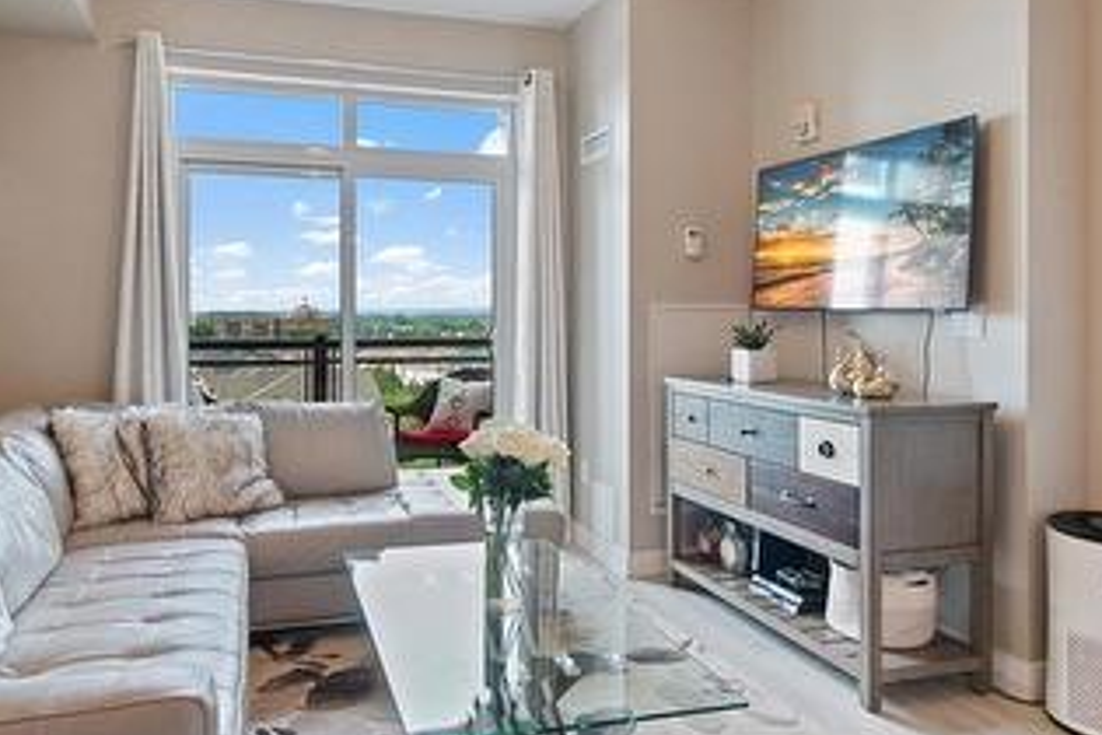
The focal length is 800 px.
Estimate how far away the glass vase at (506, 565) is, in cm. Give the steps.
Edge pixels: (504, 504), (500, 611)
Real size: about 29.3 cm
Size in pixels = sqrt((504 - 500)^2 + (611 - 504)^2) = 107 px
Distance from the camera = focal length * real size / size in pixels = 800 * 29.3 / 107 = 219.1 cm
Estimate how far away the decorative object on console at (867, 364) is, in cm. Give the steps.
Edge pixels: (827, 381), (899, 381)
Real size: about 24.3 cm
Size in pixels = 899 - 827 = 72 px
Distance from the camera = focal length * real size / size in pixels = 800 * 24.3 / 72 = 270.0 cm
